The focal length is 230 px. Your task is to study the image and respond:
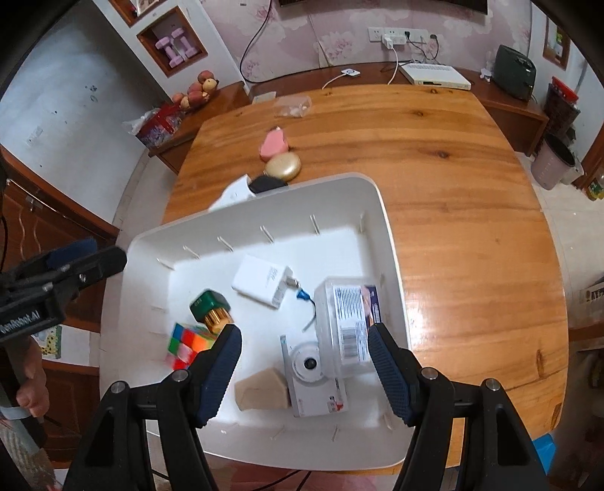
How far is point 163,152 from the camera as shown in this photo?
90.5cm

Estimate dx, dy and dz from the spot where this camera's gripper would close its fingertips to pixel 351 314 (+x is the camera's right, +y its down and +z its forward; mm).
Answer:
(38, 4, 65)

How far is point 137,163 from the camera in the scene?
5.565 ft

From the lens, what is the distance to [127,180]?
5.308ft

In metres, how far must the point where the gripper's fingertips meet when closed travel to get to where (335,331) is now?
0.067

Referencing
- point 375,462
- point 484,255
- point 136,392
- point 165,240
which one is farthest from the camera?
point 165,240

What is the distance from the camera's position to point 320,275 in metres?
0.260

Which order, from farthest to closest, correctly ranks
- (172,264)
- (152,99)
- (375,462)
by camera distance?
(152,99) > (172,264) > (375,462)

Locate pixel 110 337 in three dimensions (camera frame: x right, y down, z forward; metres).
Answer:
(-1.421, 0.512, 1.197)

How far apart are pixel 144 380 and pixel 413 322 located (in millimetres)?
338

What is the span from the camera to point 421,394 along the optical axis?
6.5 centimetres

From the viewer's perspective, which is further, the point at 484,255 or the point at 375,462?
the point at 484,255

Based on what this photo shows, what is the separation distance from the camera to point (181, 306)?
0.295m

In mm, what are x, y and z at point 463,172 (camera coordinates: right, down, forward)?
(225, -135, 257)

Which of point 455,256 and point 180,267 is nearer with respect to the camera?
point 455,256

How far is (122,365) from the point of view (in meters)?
0.199

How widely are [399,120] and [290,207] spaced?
269 millimetres

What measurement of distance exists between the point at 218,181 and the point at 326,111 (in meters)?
0.233

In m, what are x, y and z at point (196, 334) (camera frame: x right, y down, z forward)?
(-0.113, 0.070, 0.217)

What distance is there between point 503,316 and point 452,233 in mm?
118

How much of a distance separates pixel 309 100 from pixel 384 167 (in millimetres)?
243

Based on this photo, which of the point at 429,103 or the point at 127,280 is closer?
the point at 127,280

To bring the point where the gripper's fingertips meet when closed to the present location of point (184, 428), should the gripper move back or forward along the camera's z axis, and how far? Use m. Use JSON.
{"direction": "back", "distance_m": 0.081}

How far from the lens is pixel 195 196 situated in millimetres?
365

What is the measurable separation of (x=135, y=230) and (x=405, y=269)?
1.897 meters

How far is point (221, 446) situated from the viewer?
0.525ft

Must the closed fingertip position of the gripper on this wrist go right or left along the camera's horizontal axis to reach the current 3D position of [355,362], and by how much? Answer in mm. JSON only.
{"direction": "right", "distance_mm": 40}
